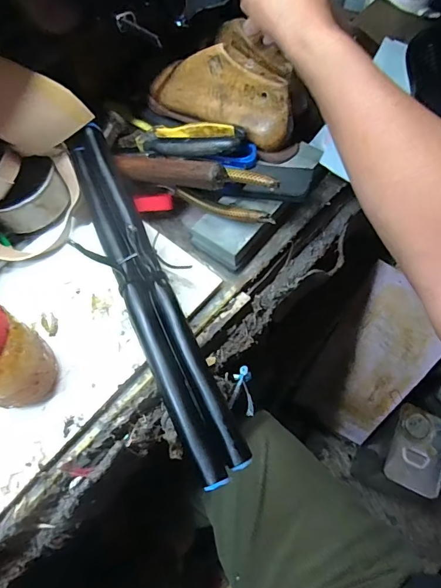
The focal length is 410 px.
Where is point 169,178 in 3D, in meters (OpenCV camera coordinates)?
(-0.052, -0.118, 0.414)

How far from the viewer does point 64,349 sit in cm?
40.6

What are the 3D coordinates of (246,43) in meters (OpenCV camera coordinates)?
(0.030, -0.290, 0.469)

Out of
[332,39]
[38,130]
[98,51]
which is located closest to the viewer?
[332,39]

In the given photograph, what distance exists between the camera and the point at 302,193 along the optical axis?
43.0 cm

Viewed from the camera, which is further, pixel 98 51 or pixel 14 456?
pixel 98 51

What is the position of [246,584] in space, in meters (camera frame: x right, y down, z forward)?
(0.031, 0.345, 0.481)

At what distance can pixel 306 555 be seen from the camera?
46.0 cm

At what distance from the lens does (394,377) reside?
0.779 m

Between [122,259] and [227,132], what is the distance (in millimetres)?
193

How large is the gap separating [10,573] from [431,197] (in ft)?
1.531

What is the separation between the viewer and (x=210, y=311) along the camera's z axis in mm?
431

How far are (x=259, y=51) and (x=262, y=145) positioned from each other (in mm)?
105

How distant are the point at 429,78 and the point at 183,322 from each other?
0.446 metres

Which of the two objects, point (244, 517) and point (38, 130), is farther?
point (244, 517)

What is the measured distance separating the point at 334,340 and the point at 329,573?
45.2 centimetres

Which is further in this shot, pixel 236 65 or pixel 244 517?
pixel 244 517

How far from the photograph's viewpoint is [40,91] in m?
0.389

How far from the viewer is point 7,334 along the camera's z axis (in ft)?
1.030

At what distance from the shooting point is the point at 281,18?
340mm

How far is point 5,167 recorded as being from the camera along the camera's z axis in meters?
0.421

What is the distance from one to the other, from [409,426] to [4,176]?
81.1 centimetres

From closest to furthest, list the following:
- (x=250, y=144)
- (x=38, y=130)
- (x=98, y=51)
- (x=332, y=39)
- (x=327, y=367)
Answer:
(x=332, y=39) < (x=38, y=130) < (x=250, y=144) < (x=98, y=51) < (x=327, y=367)
